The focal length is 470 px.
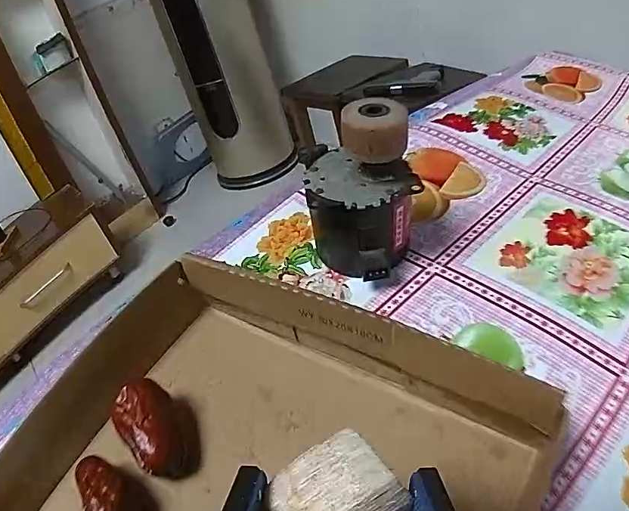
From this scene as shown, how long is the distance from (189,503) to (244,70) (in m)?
1.801

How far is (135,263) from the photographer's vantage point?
1.768 meters

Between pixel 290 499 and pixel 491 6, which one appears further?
pixel 491 6

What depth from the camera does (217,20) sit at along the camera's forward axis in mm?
1596

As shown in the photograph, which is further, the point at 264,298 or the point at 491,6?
the point at 491,6

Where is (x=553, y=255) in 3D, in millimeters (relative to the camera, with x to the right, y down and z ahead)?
(138, -5, 246)

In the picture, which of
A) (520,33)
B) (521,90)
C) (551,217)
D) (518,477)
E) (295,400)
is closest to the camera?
(518,477)

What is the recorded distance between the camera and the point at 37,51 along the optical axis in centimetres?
143.3

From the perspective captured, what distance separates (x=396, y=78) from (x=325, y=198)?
118.1 centimetres

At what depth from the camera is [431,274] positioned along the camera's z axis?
25.8 centimetres

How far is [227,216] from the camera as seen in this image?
1.850 meters

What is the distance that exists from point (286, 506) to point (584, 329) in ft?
0.578

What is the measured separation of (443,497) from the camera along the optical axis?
0.305 ft

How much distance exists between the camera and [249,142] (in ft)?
6.241

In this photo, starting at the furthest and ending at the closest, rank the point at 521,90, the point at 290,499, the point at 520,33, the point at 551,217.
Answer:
the point at 520,33, the point at 521,90, the point at 551,217, the point at 290,499

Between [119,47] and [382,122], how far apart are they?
6.352ft

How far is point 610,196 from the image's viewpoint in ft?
0.906

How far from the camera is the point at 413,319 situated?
0.767 feet

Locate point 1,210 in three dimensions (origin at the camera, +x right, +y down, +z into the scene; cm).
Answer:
(-131.6, -26.7, 165.9)

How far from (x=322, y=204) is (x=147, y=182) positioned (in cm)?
186.5

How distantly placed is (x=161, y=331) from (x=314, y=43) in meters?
1.783

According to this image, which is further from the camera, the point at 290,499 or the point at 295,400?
the point at 295,400

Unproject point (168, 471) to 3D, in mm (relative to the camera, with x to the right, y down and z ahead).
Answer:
(-63, 88, 174)
